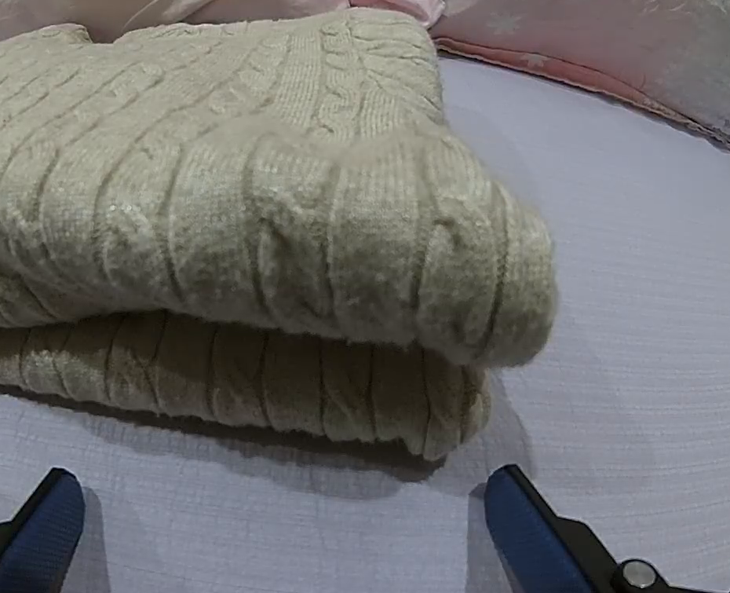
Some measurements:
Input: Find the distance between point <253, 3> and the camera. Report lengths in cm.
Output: 26.8 centimeters
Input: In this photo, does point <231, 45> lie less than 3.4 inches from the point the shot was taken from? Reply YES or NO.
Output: NO
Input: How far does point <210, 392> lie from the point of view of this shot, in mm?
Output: 104 millimeters
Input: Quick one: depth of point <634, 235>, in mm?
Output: 200 millimeters
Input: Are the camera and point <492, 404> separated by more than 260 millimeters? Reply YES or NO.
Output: NO
